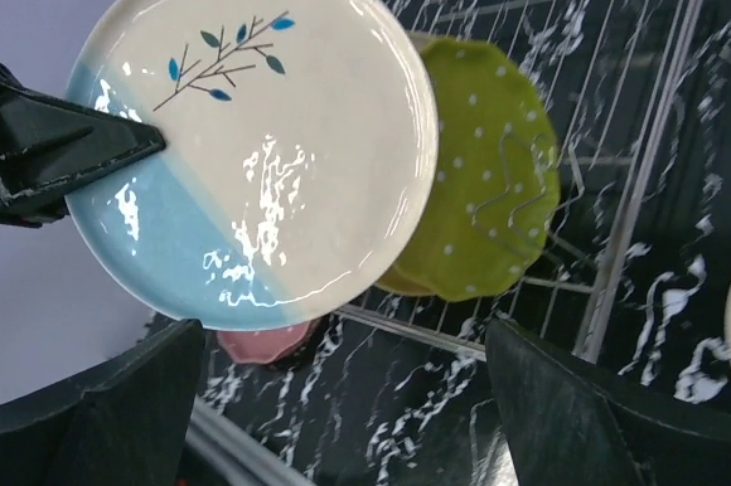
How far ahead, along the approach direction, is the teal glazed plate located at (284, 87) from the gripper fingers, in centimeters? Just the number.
16.4

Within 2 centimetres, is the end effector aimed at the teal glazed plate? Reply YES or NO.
NO

